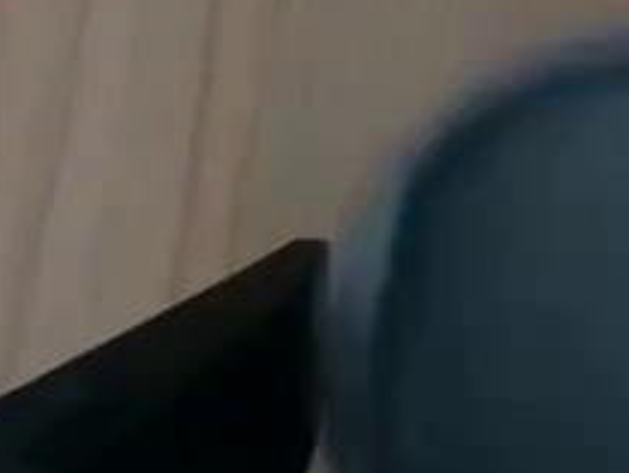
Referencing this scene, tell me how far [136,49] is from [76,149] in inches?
1.31

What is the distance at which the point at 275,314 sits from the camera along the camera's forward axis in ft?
0.298

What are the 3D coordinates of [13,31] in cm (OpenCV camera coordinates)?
(-8.5, -6.1, 30.9)

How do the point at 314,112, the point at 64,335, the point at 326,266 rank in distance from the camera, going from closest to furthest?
the point at 326,266, the point at 314,112, the point at 64,335

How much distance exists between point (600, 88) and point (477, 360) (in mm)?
34

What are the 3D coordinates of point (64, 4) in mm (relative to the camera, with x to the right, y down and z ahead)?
(-72, -69, 308)

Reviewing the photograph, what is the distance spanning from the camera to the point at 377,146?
0.473 feet

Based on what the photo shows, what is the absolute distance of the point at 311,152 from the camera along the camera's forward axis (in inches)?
5.72

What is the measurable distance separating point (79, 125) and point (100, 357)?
23.1 centimetres

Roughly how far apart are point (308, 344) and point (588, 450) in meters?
0.034

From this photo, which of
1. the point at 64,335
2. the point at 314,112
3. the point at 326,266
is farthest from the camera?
the point at 64,335

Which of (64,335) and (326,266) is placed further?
(64,335)

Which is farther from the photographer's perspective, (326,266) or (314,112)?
(314,112)

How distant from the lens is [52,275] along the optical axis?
30.2 cm

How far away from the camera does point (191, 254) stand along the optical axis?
297 mm

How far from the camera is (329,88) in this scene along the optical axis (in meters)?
0.146

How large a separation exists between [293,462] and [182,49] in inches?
8.70

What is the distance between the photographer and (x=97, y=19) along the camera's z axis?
30.6cm

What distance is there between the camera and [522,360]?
10.9 centimetres

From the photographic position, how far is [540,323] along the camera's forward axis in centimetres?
10.9

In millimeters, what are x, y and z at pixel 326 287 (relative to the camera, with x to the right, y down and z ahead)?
(2, 5, 105)
